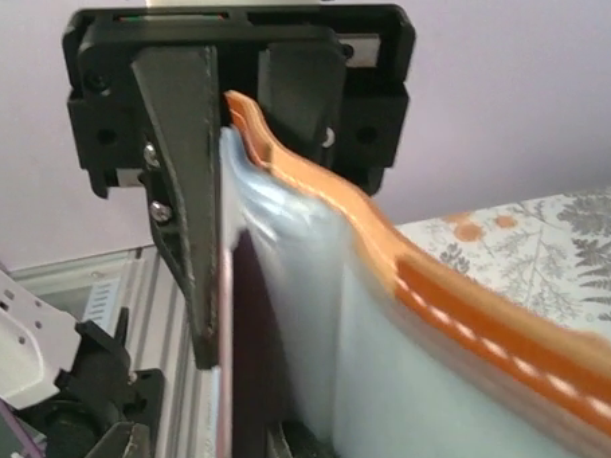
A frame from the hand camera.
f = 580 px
Of the spot at pixel (153, 128) and the spot at pixel (344, 355), the more remote from the camera is the spot at pixel (153, 128).
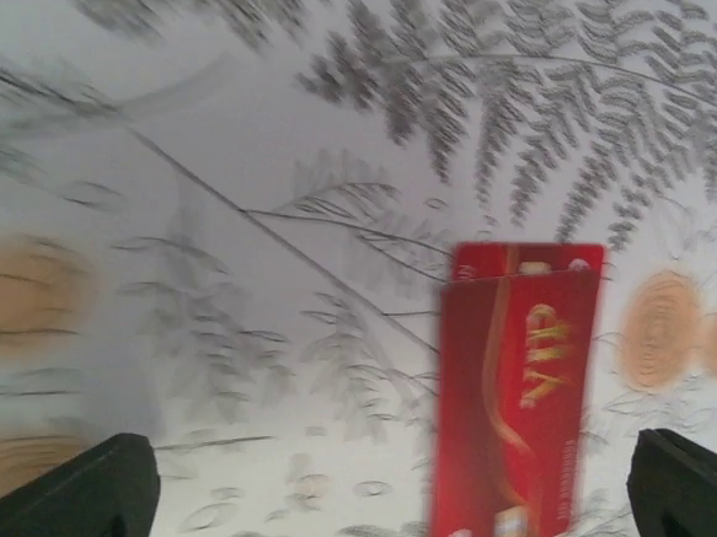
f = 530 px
Of the spot at pixel (290, 369) and the spot at pixel (640, 290), the more remote from the camera is the spot at pixel (640, 290).
